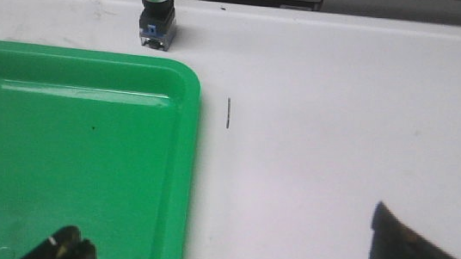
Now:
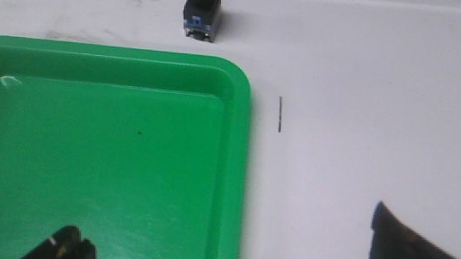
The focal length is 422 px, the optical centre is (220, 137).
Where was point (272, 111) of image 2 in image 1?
[221, 111]
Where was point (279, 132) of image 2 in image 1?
[227, 128]
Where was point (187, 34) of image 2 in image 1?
[142, 44]
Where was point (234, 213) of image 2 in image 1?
[182, 195]
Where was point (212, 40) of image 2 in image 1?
[166, 49]
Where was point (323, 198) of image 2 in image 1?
[268, 186]
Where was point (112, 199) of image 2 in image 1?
[63, 188]
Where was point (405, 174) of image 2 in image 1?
[342, 165]
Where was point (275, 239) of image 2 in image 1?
[223, 223]
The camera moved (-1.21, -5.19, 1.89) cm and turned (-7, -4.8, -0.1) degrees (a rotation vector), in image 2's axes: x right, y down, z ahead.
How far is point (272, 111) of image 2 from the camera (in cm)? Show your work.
Same point in image 1: (221, 111)
Lens distortion: small
Without the rotation = (221, 111) rotated by (7, 4.8, 0.1) degrees = (257, 58)
Disparity in y = 58 - 111 = -53 px
Pixels from centre = 58 - 137 = -79 px
Depth = (focal length · move down - pixels from centre · move ahead) / disparity = (422 · (-5.19) - (-79) · 1.89) / (-53) = (-2190.18 - (-149.31)) / (-53) = -2040.87 / (-53) = 38.5 cm
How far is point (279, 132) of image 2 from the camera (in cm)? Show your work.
Same point in image 1: (227, 128)
Lens distortion: small
Without the rotation = (227, 128) rotated by (7, 4.8, 0.1) degrees = (263, 76)
Disparity in y = 76 - 132 = -56 px
Pixels from centre = 76 - 137 = -61 px
Depth = (focal length · move down - pixels from centre · move ahead) / disparity = (422 · (-5.19) - (-61) · 1.89) / (-56) = (-2190.18 - (-115.29)) / (-56) = -2074.89 / (-56) = 37.1 cm
